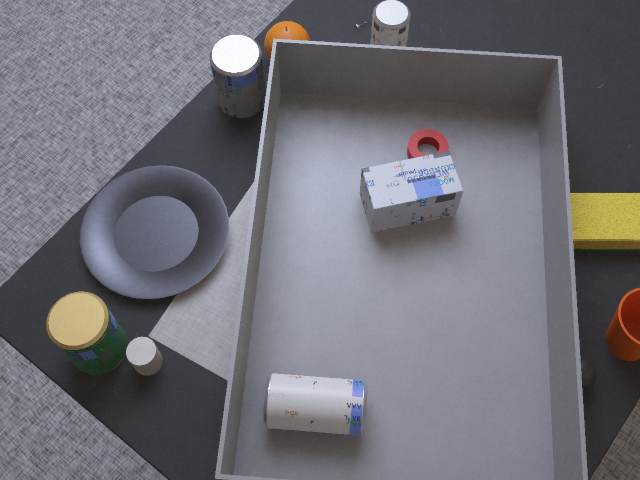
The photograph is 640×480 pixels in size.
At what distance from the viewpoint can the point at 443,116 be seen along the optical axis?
120.8 cm

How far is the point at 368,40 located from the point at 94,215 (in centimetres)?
50.6

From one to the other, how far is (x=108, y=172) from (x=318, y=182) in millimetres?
1136

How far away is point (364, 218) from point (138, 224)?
12.51 inches

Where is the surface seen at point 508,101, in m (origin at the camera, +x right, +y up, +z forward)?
(0.282, 0.207, 1.204)

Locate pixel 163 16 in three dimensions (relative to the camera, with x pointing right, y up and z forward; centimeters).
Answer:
(-46.2, 65.9, 237.4)

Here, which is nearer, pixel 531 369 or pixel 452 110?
pixel 531 369

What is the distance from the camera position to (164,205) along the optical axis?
1.14m

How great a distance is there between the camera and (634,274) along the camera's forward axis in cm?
109.8

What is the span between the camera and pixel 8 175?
7.023ft

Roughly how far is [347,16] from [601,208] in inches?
19.87

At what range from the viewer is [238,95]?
45.46 inches

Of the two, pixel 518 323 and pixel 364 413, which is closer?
pixel 364 413

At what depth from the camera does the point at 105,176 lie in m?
2.14

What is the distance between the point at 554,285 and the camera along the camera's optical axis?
40.99 inches

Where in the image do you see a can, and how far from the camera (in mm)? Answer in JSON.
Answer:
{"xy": [238, 75], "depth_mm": 1115}

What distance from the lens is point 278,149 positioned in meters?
1.18

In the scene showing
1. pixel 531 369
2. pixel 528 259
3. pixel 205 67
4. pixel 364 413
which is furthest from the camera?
pixel 205 67
